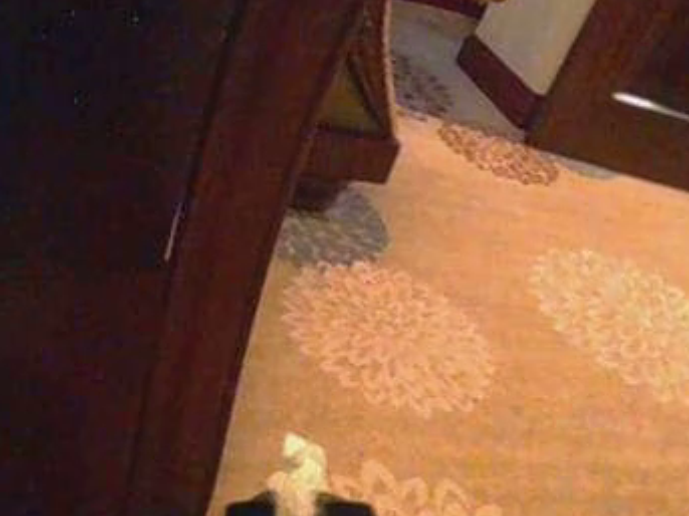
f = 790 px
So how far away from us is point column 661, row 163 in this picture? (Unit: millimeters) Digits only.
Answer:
2008
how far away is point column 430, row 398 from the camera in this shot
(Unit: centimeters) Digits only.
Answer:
102.6
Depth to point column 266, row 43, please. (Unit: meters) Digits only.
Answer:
0.463
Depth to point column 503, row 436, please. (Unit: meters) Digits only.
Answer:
1.013
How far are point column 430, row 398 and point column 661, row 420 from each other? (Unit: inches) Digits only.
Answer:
14.9
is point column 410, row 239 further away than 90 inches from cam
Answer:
no
